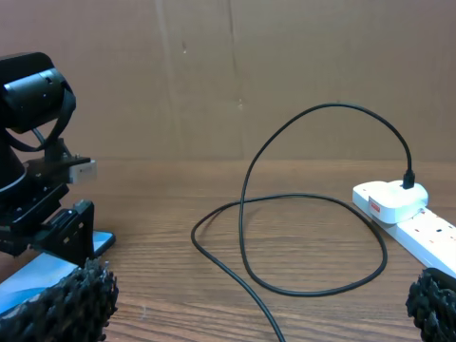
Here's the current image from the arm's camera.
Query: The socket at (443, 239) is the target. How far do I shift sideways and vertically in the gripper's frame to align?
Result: right: 19.4 cm, then down: 14.3 cm
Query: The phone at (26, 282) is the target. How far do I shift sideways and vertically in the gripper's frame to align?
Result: left: 28.3 cm, then down: 19.4 cm
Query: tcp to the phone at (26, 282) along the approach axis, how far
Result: about 19.3 cm
